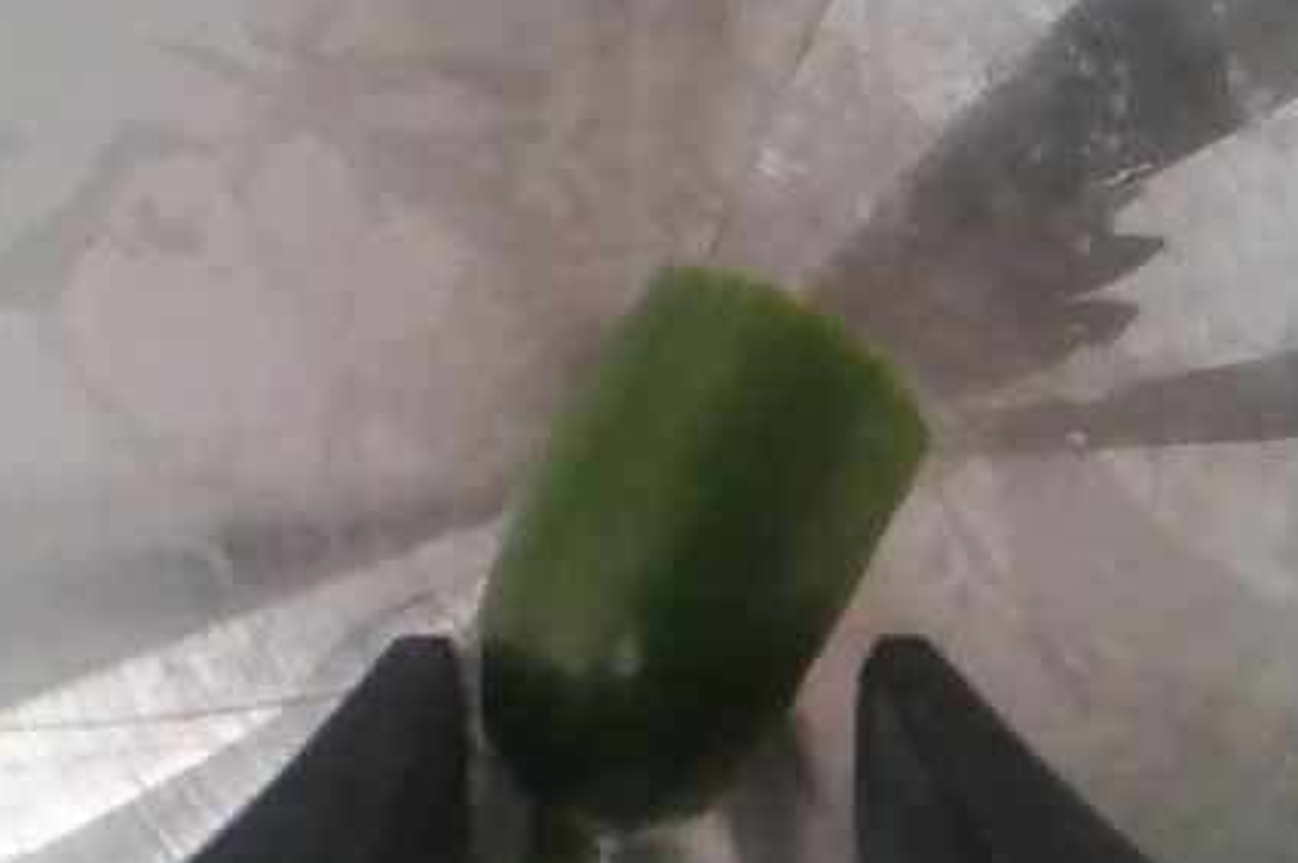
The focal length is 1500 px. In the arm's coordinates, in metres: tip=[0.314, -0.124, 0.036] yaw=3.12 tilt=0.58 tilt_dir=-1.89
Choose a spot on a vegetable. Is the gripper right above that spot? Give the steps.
Vegetable: pixel (696, 540)
Going straight down, the gripper lands at: (664, 746)
Error right in the image ≈ 0.001 m
Error up in the image ≈ 0.016 m
Image right, in the arm's axes = (cos(yaw), sin(yaw)) = (cos(3.12), sin(3.12)) = (-1.000, 0.022)
Image up, in the arm's axes = (-sin(yaw), cos(yaw)) = (-0.022, -1.000)
Move = error right × image right + error up × image up = 0.001 × (-1.000, 0.022) + 0.016 × (-0.022, -1.000) = (-0.001, -0.016) m
New position = tip + move = (0.314, -0.124) + (-0.001, -0.016) = (0.313, -0.140) m
Distance to move = √((-0.001)² + (-0.016)²) = 0.016 m
Lined up (within 0.02 m)? 0.016 < 0.02, so yes
